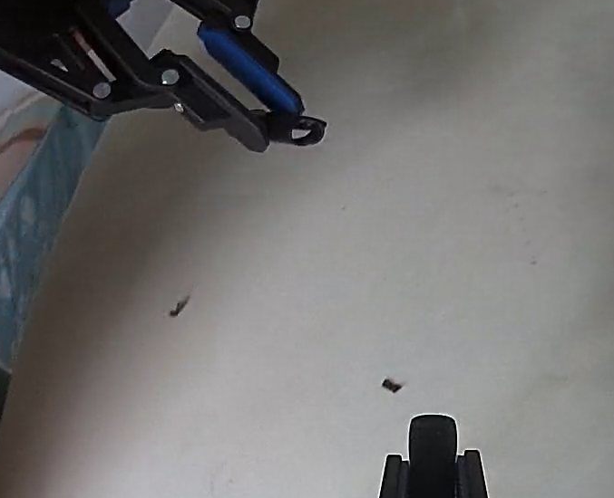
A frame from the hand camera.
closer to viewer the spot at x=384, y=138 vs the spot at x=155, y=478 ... the spot at x=155, y=478
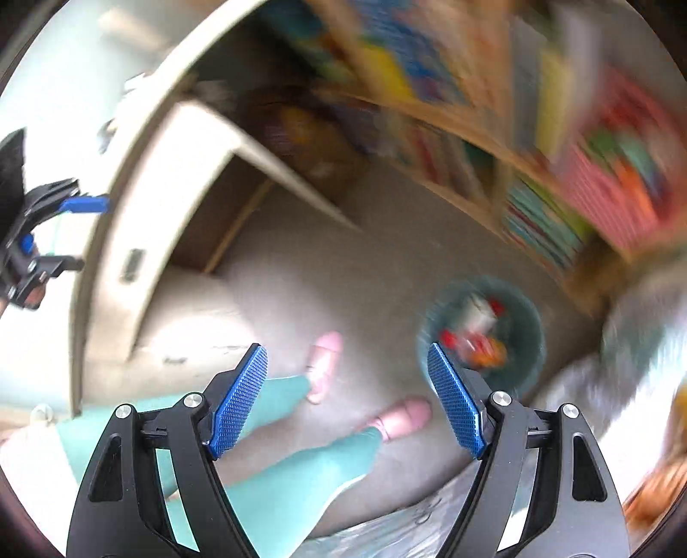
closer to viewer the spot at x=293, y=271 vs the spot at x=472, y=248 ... the spot at x=472, y=248
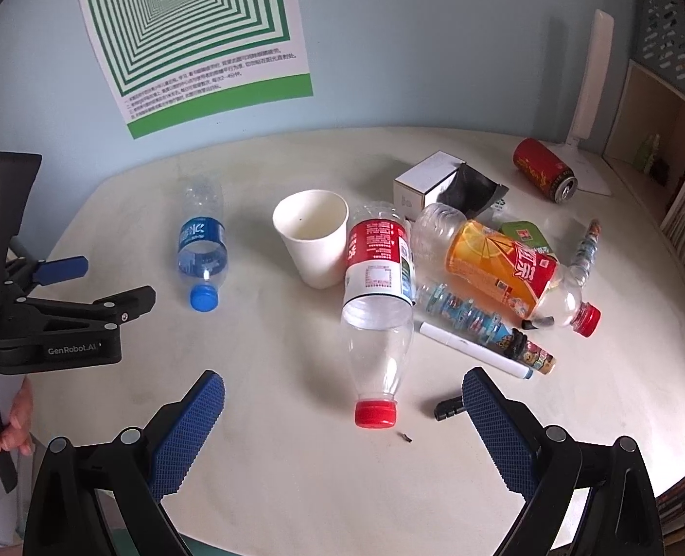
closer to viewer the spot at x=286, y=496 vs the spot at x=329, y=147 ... the spot at x=286, y=496
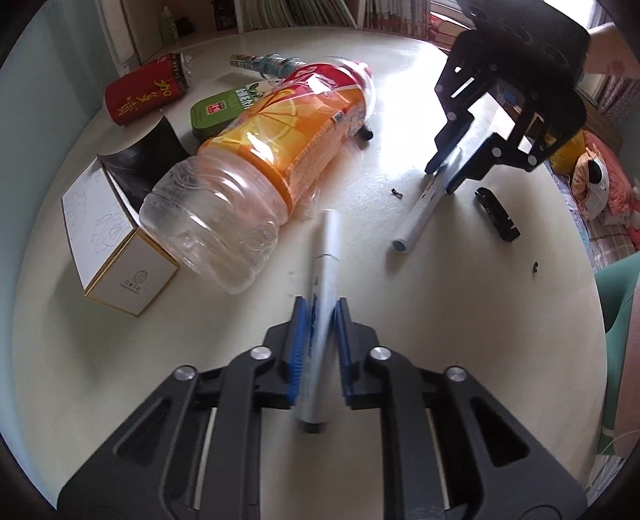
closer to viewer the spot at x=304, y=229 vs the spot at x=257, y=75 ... the spot at x=304, y=229
